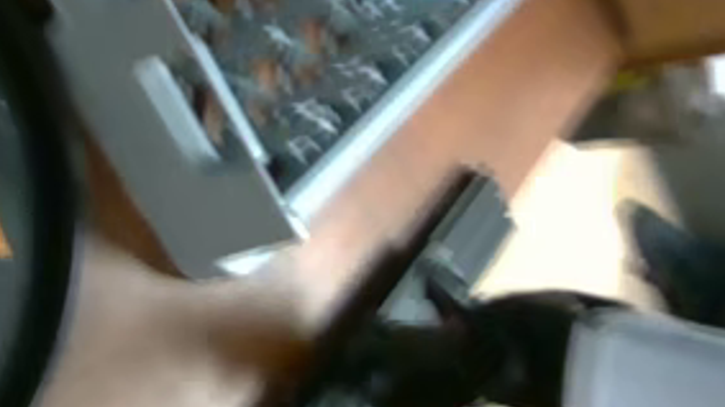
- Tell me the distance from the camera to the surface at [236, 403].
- 494 mm
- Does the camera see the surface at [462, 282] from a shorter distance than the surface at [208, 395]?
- no
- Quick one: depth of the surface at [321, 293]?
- 555 mm
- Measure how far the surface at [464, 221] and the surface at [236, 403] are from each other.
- 237 mm
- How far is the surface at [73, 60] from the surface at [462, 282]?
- 318 mm
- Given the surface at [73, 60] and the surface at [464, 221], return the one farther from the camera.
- the surface at [464, 221]
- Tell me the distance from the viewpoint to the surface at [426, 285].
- 594 mm
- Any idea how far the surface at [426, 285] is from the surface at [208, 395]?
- 183 mm
